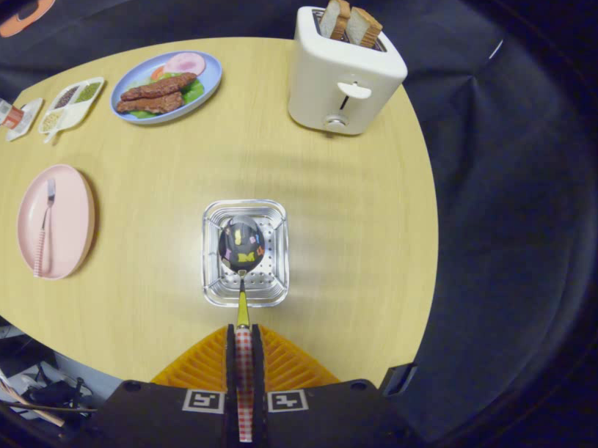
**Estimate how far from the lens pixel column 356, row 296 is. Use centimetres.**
approx. 30.7cm

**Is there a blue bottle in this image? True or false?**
false

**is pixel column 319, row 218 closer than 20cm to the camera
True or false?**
false

